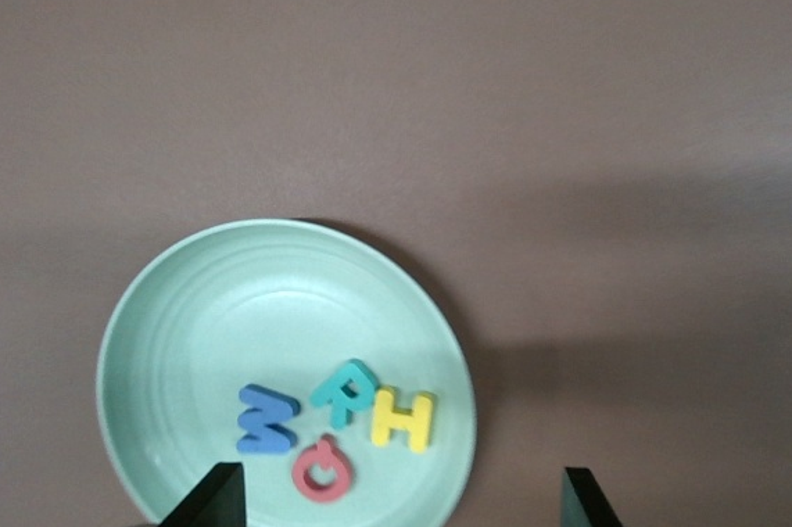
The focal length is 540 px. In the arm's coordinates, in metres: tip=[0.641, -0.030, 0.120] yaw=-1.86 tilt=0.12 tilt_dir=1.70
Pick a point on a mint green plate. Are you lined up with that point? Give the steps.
Mint green plate: at (257, 301)
Where the gripper would land: (441, 382)
Offset right in the picture ~ -0.100 m
Offset up in the picture ~ 0.040 m
Picture right, in the arm's axes = (cos(yaw), sin(yaw)) = (cos(-1.86), sin(-1.86)) = (-0.285, -0.958)
Picture up, in the arm's axes = (-sin(yaw), cos(yaw)) = (0.958, -0.285)
Move = offset right * picture right + offset up * picture up = -0.100 * (-0.285, -0.958) + 0.040 * (0.958, -0.285) = (0.067, 0.084) m
New position = tip + move = (0.641, -0.030) + (0.067, 0.084) = (0.708, 0.054) m
Length of the move = sqrt(0.067**2 + 0.084**2) = 0.107 m
Lined up (within 0.02 m)? 0.107 >= 0.02, so no
